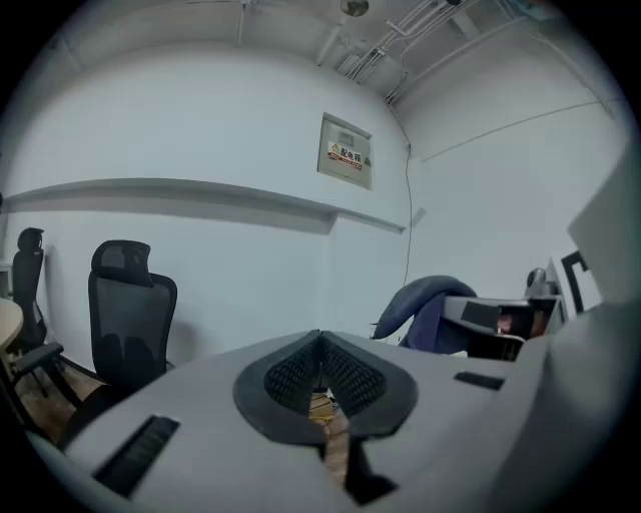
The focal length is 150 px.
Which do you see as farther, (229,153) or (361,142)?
(361,142)

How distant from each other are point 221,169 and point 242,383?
0.884m

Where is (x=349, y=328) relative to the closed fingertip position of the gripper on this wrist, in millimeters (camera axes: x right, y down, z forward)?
(202, 470, 918)

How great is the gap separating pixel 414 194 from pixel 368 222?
555 mm

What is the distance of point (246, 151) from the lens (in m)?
0.669

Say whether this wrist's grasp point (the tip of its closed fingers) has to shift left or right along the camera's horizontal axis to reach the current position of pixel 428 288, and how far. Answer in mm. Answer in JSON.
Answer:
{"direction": "right", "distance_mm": 110}

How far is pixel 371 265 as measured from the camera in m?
1.090

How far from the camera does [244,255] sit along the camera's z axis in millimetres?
831

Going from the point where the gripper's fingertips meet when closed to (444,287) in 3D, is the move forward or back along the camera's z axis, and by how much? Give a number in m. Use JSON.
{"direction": "forward", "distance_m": 0.032}

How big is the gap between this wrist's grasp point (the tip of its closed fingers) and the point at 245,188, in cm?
81.3

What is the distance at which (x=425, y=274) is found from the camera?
3.550 ft

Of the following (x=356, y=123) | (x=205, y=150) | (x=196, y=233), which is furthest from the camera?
(x=356, y=123)

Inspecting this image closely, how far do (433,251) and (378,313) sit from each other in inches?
26.09

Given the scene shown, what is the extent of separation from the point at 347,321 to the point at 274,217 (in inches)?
33.52

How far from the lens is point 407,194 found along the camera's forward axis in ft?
3.917

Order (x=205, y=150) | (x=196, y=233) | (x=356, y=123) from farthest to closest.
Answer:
(x=356, y=123), (x=196, y=233), (x=205, y=150)

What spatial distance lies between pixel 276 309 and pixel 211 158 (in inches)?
36.82

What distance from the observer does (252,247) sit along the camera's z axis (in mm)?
849

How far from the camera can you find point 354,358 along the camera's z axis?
0.236ft

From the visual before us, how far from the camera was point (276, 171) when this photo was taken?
29.16 inches

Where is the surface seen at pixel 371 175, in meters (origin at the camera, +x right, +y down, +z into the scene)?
(0.399, -0.631, 1.073)

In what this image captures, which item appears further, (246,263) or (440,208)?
(440,208)

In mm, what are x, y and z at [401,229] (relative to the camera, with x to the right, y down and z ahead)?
(711, -231, 1227)

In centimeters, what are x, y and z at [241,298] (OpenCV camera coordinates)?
(-46.5, 25.0, 82.6)

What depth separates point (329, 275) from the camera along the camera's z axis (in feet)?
3.290

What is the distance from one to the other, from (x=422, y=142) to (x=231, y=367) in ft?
6.040

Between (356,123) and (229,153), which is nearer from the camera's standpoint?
(229,153)
